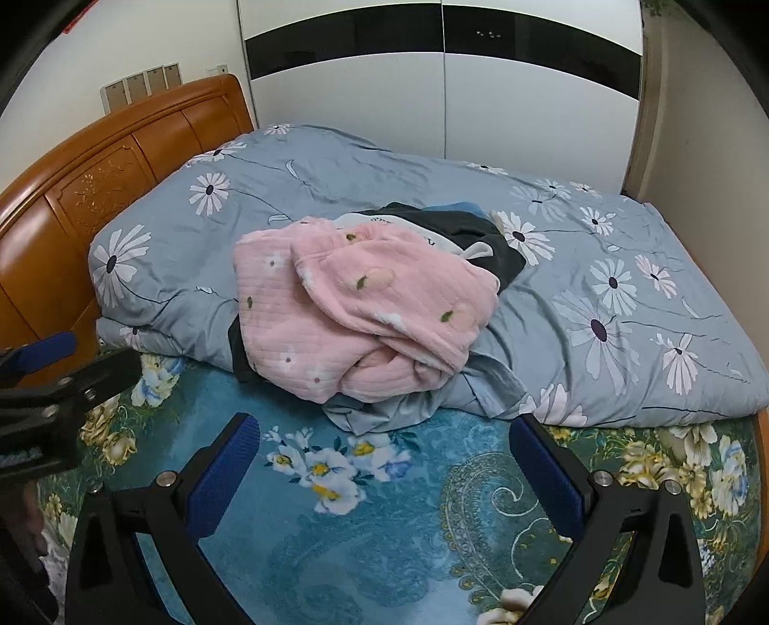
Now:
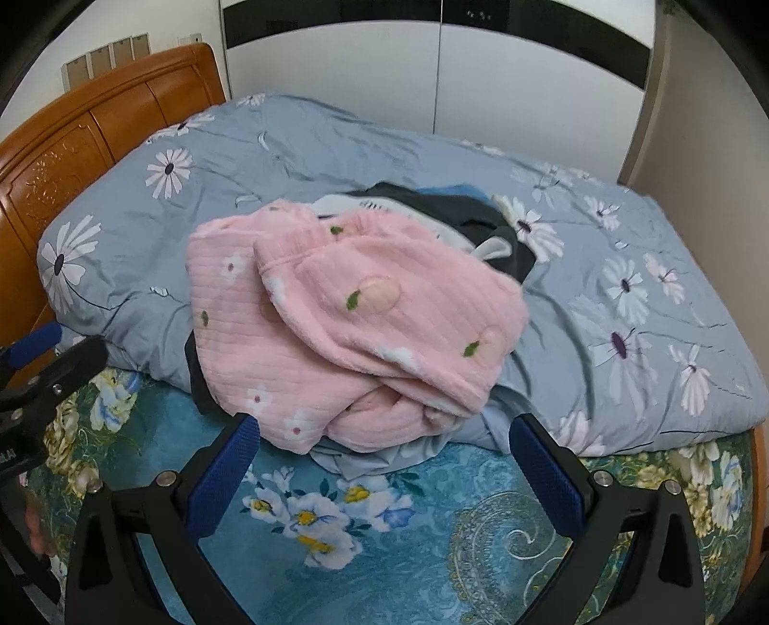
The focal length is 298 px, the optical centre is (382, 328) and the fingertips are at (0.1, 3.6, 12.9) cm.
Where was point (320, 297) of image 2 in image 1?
[337, 281]
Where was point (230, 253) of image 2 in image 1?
[271, 253]
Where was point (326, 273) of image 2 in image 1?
[342, 265]
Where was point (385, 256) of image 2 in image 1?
[384, 253]
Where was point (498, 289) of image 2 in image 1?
[467, 273]
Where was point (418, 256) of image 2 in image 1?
[407, 252]
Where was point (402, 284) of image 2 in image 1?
[394, 271]
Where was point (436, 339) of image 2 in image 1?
[419, 308]
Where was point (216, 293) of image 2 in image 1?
[259, 282]
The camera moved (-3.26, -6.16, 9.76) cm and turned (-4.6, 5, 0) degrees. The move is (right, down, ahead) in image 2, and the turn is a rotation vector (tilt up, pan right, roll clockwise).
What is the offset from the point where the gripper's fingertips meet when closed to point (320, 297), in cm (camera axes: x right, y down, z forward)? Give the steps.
Match in image 1: (337, 281)
Lens distortion: small
With the camera's turn undone = (337, 281) rotated by (4.6, -5, 0) degrees = (309, 255)
Shift in y = 255 - 297 = -42 px
Pixels from centre = 255 - 328 = -73 px
Depth = (focal length × move down - pixels from centre × move ahead) / shift = (298 × (-6.16) - (-73) × 9.76) / (-42) = (-1835.68 - (-712.48)) / (-42) = -1123.2 / (-42) = 26.7 cm
Right of the camera = (x - centre x) × depth / focal length = (320 - 382) × 26.7 / 298 = -5.6 cm
Down from the camera = (y - centre y) × depth / focal length = (297 - 328) × 26.7 / 298 = -2.8 cm
From the fingertips = (right, down, depth) - fingertips = (-5.6, -2.8, 26.7) - (0.1, 3.6, 12.9) = (-5.7, -6.4, 13.8) cm
Is that point where the fingertips would close? no
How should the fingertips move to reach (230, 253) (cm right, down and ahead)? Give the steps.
Match in image 1: (271, 253)
Lens distortion: large, but it has little effect on this depth
With the camera's turn undone = (271, 253) rotated by (4.6, -5, 0) degrees = (237, 224)
Shift in y = 224 - 253 = -29 px
Pixels from centre = 224 - 328 = -104 px
Depth = (focal length × move down - pixels from centre × move ahead) / shift = (298 × (-6.16) - (-104) × 9.76) / (-29) = (-1835.68 - (-1015.04)) / (-29) = -820.64 / (-29) = 28.3 cm
Right of the camera ≈ -16.3 cm
Down from the camera ≈ -8.2 cm
From the fingertips = (right, down, depth) - fingertips = (-16.3, -8.2, 28.3) - (0.1, 3.6, 12.9) = (-16.4, -11.8, 15.4) cm
Is that point where the fingertips would close? no
